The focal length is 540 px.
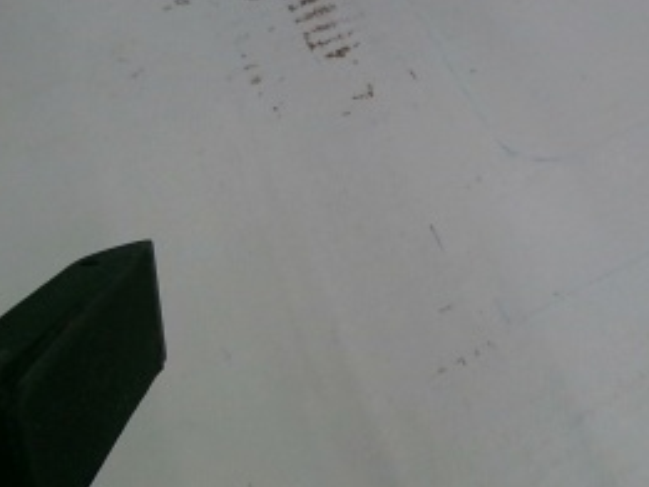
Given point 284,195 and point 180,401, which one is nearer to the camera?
point 180,401

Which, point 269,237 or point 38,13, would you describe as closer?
point 269,237

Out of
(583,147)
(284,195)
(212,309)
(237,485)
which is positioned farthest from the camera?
(583,147)

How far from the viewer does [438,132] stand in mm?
315

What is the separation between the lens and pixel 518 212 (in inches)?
11.83

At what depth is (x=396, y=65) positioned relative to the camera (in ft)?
1.08

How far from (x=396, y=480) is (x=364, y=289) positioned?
0.302ft

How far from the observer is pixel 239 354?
0.875 ft

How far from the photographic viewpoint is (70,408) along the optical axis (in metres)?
0.07

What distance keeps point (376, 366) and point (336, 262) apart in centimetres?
5.7

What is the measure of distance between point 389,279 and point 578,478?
13.2cm

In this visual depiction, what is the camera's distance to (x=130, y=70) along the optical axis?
12.53 inches

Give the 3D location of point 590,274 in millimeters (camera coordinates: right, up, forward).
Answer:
(147, -17, 290)

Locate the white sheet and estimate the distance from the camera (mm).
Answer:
(381, 242), 290 mm

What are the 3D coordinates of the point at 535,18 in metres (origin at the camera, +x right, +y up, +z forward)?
(0.143, 0.152, 0.351)

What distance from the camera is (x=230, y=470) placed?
249 millimetres

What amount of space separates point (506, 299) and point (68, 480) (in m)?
0.25

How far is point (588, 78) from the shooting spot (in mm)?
336
